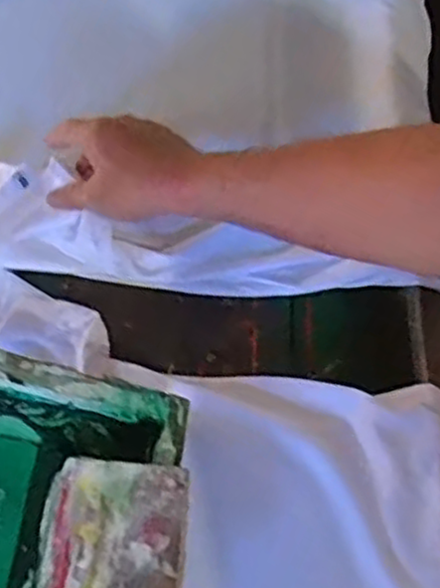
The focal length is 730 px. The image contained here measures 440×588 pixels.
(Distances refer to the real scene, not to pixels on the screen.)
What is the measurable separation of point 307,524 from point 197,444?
99mm

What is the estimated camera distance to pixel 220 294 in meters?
0.640

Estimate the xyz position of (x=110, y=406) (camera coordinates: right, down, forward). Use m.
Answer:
(-0.078, 0.079, 0.513)

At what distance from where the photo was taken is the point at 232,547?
0.541m

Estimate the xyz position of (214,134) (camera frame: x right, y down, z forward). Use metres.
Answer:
(-0.007, -0.156, 0.709)

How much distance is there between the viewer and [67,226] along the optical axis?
0.645m

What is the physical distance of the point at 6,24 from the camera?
77.3 centimetres

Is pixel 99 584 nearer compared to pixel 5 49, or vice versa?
pixel 99 584

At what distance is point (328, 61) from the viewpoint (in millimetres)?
728

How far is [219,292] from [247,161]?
0.156m

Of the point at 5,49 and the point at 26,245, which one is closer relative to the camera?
the point at 26,245

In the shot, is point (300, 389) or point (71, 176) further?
point (71, 176)

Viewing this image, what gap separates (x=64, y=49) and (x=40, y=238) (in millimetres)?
239

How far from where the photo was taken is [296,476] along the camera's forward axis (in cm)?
55.5

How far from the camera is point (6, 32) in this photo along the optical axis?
770mm

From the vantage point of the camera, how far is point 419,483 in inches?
21.39

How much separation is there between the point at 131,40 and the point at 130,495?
0.481 metres

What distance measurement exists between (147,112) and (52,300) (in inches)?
8.60

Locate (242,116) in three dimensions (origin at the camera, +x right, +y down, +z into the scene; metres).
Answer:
(0.021, -0.172, 0.707)

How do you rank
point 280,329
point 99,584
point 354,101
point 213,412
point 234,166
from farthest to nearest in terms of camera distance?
point 354,101 → point 280,329 → point 213,412 → point 234,166 → point 99,584

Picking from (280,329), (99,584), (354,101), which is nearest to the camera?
(99,584)

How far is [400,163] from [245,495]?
10.47 inches

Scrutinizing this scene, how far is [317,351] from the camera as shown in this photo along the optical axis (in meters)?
0.629
